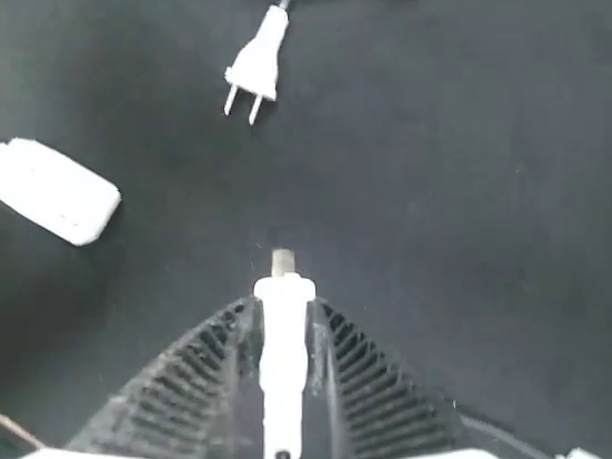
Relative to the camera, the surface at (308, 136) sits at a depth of 24.5 cm.
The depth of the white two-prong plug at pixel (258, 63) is 23.0 cm.
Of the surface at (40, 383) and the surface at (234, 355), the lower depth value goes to the surface at (234, 355).
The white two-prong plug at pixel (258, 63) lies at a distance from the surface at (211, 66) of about 2.5 cm.
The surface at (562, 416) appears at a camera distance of 27.5 cm.
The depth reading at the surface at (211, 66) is 23.9 cm.
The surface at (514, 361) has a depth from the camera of 26.8 cm.
